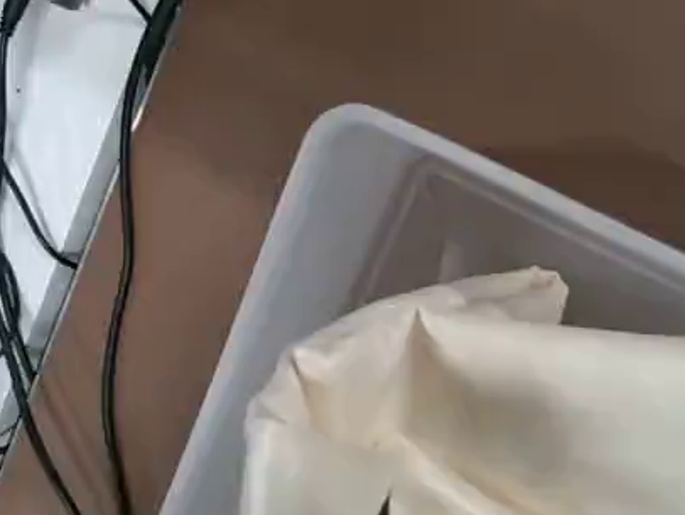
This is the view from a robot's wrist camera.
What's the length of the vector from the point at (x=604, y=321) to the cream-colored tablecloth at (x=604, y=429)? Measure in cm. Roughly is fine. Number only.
11

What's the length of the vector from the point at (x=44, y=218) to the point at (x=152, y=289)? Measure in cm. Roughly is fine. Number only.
7

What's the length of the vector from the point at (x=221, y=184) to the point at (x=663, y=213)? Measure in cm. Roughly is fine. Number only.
19

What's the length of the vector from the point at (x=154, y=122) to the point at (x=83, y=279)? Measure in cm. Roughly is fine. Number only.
9

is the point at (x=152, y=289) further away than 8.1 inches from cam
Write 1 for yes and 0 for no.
1

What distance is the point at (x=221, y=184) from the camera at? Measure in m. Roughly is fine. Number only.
0.30

